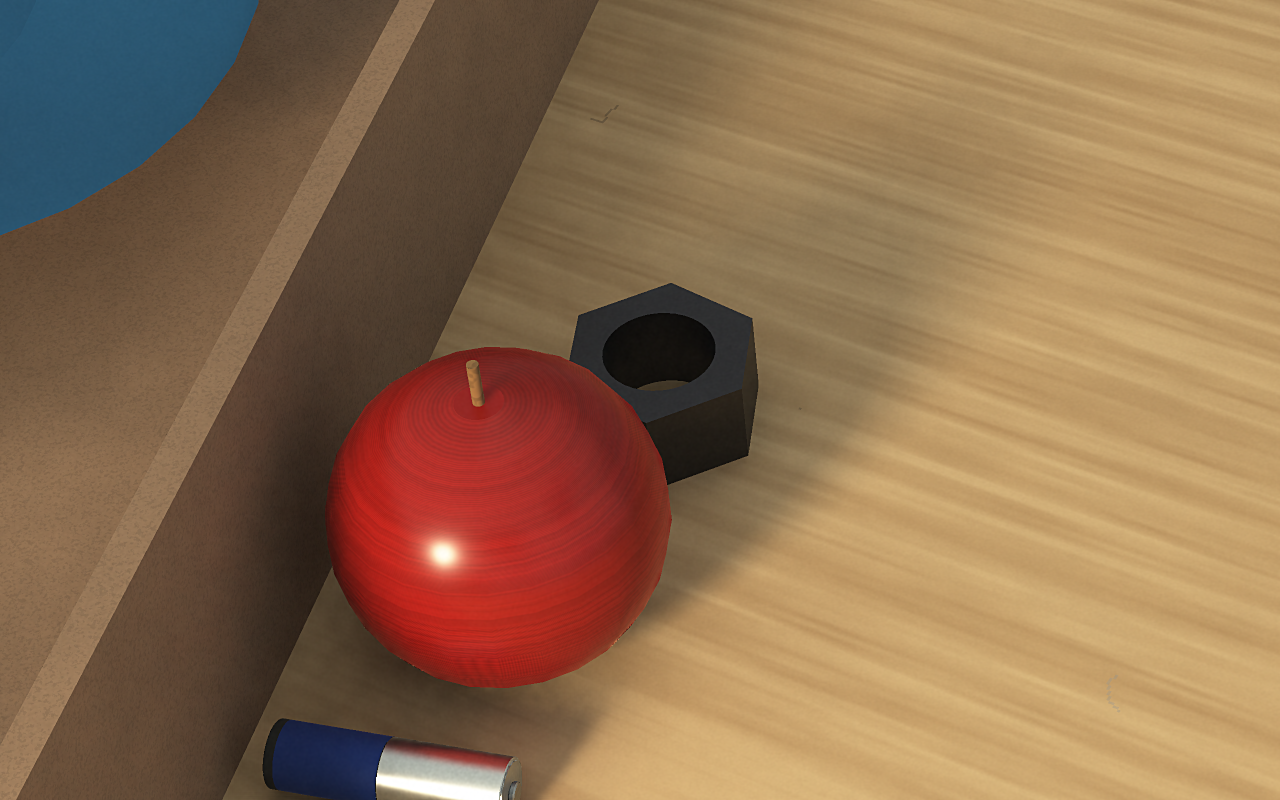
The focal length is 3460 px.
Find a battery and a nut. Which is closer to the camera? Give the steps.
Battery: pixel (382, 766), depth ≈ 67.8 cm
Nut: pixel (677, 351), depth ≈ 76.3 cm
Depths: 67.8 < 76.3
Answer: battery
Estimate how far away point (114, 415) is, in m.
0.774
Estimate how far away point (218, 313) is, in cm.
79.6
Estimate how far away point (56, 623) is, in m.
0.729
